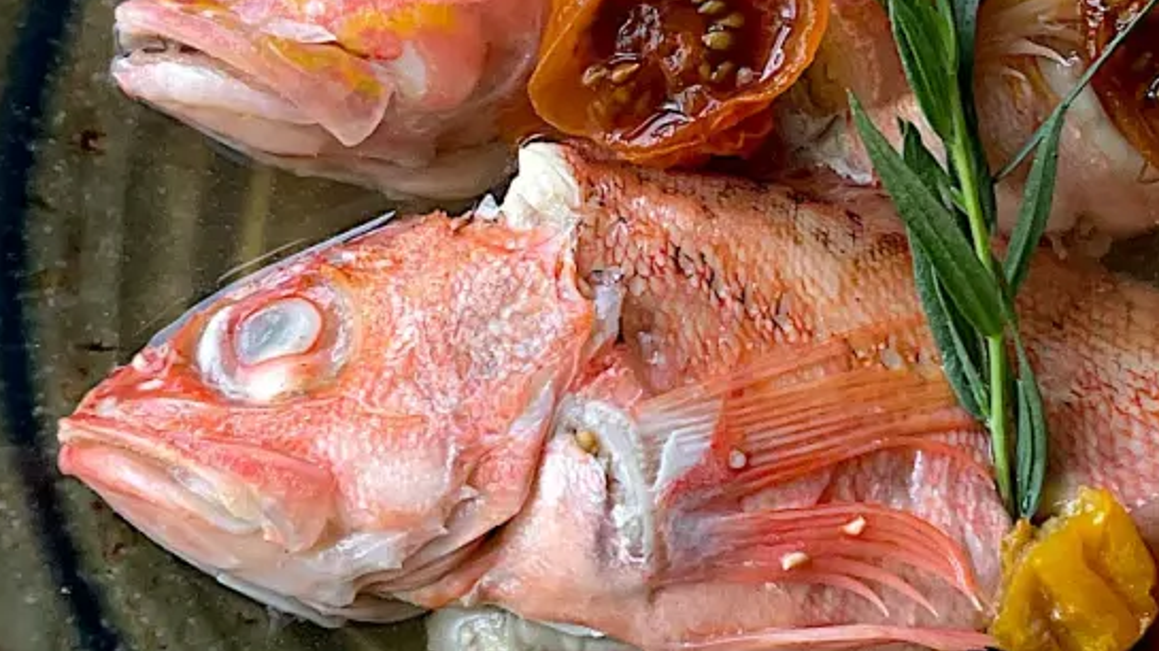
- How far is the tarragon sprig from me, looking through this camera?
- around 16.2 inches
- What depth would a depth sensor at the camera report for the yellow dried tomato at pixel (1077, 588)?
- around 16.4 inches
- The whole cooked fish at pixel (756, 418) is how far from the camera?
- around 16.4 inches
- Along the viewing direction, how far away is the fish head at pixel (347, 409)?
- around 16.3 inches
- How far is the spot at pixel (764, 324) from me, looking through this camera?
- around 16.6 inches
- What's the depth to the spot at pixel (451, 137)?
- around 17.3 inches
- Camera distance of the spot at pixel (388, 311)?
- around 16.5 inches
